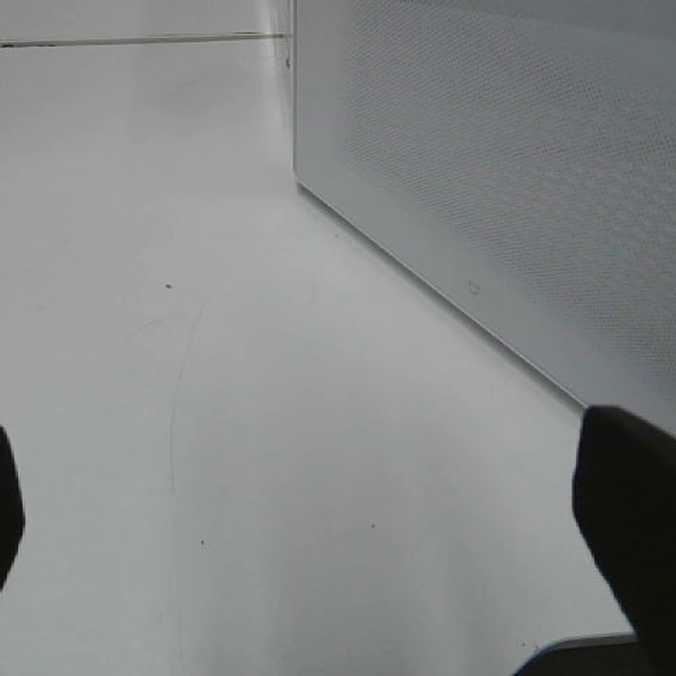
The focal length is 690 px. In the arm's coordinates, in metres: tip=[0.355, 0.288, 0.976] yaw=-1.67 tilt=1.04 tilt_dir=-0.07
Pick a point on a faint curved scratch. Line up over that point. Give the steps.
Faint curved scratch: at (173, 411)
Spot straight below the gripper: below the image
Gap right in the image ≈ -0.078 m
Gap up in the image ≈ 0.159 m
Image right, in the arm's axes = (cos(yaw), sin(yaw)) = (cos(-1.67), sin(-1.67)) = (-0.099, -0.995)
Image up, in the arm's axes = (-sin(yaw), cos(yaw)) = (0.995, -0.099)
Move = gap right * image right + gap up * image up = -0.078 * (-0.099, -0.995) + 0.159 * (0.995, -0.099) = (0.166, 0.062) m
Target = tip + move = (0.355, 0.288) + (0.166, 0.062) = (0.521, 0.350) m
Length of the move = sqrt(0.166^2 + 0.062^2) = 0.177 m
Already lined up (within 0.02 m)? 0.177 >= 0.02, so no
